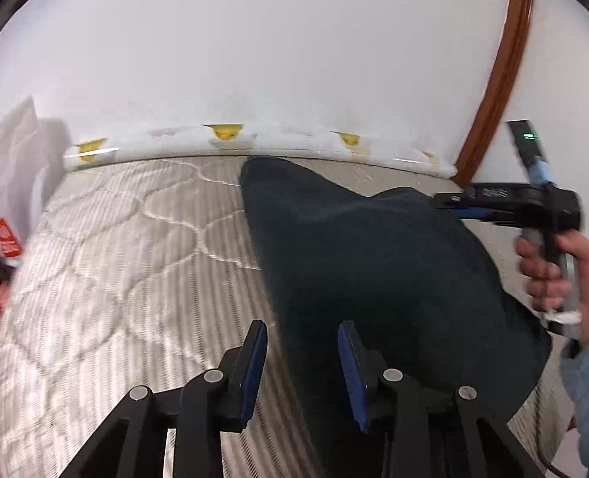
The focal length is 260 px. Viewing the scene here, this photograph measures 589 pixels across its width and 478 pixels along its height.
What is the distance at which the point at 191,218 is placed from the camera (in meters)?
0.279

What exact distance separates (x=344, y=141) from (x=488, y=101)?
1.602 feet

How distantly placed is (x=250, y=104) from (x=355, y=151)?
0.221 m

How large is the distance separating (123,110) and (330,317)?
45.8 centimetres

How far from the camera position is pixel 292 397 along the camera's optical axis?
0.157 m

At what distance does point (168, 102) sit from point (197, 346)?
392mm

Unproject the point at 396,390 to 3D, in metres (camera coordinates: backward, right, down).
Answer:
(-0.065, 0.032, 0.047)

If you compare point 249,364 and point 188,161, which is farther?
point 188,161

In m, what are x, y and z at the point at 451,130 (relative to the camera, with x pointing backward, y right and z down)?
(-0.567, 0.429, -0.311)

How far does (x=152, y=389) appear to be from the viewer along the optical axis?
139 mm

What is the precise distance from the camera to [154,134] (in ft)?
1.176

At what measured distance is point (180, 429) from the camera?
0.049 m

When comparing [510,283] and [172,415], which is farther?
[510,283]

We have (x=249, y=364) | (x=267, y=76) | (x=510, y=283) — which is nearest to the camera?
(x=249, y=364)

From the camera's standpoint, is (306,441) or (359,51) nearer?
(306,441)

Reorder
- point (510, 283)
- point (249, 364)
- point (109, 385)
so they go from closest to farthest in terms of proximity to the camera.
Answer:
point (249, 364)
point (109, 385)
point (510, 283)

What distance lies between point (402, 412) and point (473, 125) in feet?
2.648

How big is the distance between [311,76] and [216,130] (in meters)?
0.195

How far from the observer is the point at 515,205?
17.6cm

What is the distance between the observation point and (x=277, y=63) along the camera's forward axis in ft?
1.197

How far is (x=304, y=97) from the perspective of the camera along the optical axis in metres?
0.424

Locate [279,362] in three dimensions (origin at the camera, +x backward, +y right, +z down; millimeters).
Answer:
(-176, -12, 93)

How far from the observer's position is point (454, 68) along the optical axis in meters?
0.433
